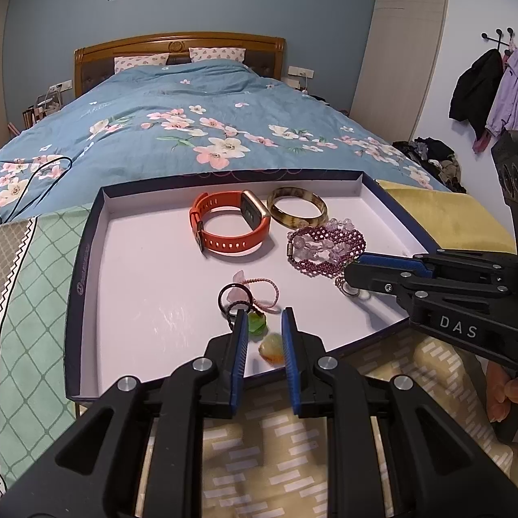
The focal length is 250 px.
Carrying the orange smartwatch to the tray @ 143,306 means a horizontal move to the left in the frame.
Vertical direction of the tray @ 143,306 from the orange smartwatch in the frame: down
